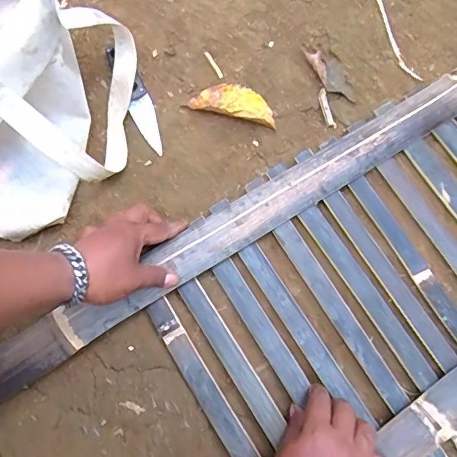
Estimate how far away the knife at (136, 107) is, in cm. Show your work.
Edges: (112, 46), (158, 155)
Actual size parallel to the image plane ≈ 14.7 cm
Size in pixels = √((158 - 112)² + (155 - 46)²) = 118 px
Focal length ≈ 470 px
Depth = focal length · actual size / size in pixels = 470 · 14.7 / 118 = 58.6 cm
